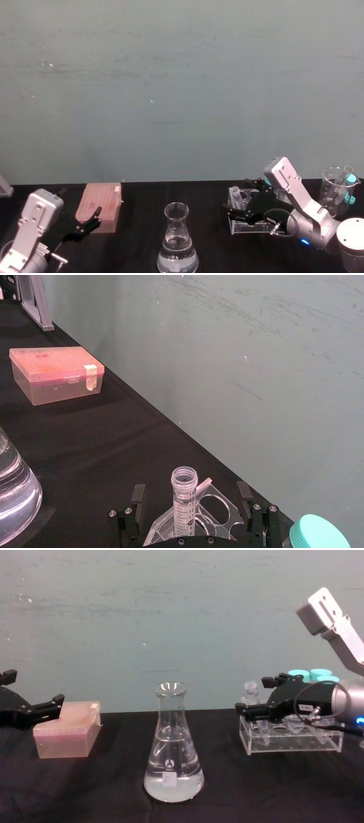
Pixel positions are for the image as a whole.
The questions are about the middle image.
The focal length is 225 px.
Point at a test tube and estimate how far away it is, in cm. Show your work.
Location: (183, 499)
Edge pixels: (173, 501), (195, 501)
Size in pixels = 195 − 173 = 22 px
Actual size ≈ 1.6 cm
Distance = focal length × actual size / size in pixels = 225 × 1.6 / 22 = 16.4 cm
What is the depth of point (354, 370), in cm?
48.7
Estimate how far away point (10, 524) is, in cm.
18.4
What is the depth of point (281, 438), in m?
0.639
